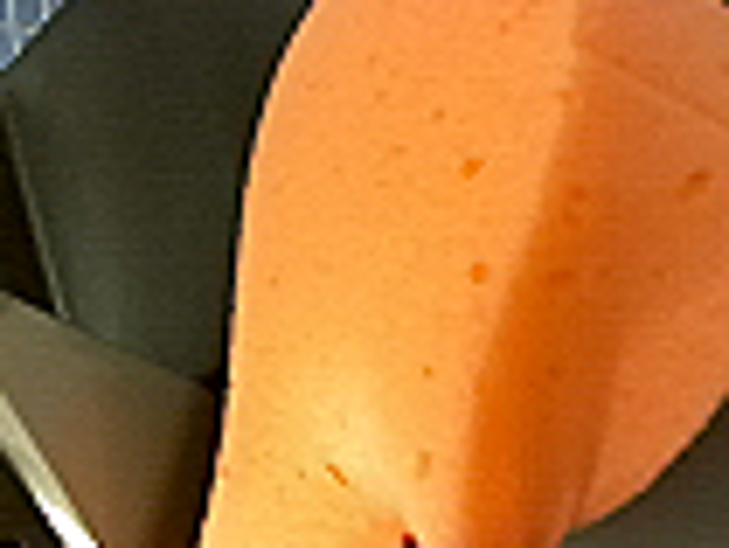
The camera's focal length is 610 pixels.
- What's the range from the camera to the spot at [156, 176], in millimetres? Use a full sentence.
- The camera sees the spot at [156, 176] at a depth of 327 millimetres.
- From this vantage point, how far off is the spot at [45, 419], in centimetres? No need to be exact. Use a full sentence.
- Along the camera's viewing axis, the spot at [45, 419] is 18 centimetres out.
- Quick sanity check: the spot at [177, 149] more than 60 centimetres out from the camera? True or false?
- false
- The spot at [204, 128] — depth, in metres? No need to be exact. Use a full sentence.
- The camera sees the spot at [204, 128] at a depth of 0.31 metres.
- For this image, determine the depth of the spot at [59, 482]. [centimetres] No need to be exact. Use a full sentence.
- The spot at [59, 482] has a depth from the camera of 17 centimetres.
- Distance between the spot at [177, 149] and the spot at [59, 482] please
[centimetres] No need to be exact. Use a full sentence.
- The real-world distance between the spot at [177, 149] and the spot at [59, 482] is approximately 19 centimetres.
